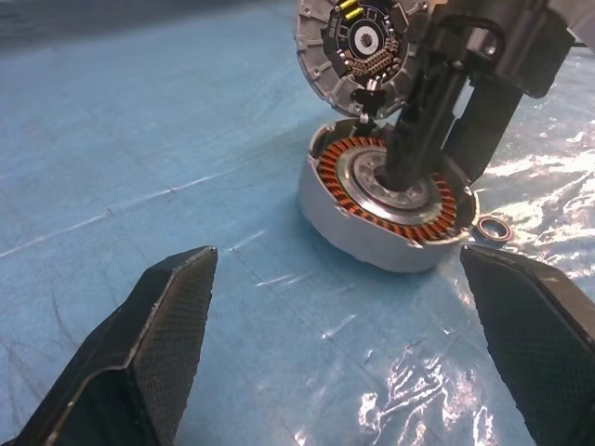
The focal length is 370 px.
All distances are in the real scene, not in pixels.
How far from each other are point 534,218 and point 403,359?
0.476ft

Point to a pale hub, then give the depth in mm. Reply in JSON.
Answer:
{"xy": [358, 46], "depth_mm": 187}

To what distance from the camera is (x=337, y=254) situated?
20.1 centimetres

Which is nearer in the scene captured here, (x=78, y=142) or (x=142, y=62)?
(x=78, y=142)

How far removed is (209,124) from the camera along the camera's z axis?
28.7 cm

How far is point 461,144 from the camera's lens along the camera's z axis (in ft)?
0.640

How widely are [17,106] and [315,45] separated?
25.6 cm

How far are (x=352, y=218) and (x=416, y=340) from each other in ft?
0.208

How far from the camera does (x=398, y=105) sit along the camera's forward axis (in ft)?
0.646

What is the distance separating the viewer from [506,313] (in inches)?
3.24

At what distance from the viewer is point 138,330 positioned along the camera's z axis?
0.064 metres

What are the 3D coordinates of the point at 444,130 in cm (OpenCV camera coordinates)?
(7.0, -4.5, 17.4)

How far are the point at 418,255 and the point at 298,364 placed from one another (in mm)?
74

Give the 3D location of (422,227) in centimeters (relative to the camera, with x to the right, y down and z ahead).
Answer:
(6.0, 0.1, 17.6)

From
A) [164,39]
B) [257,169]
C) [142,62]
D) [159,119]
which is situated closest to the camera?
[257,169]

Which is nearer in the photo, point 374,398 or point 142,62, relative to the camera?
point 374,398

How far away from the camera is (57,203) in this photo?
21.5 cm

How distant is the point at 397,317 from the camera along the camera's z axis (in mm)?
176
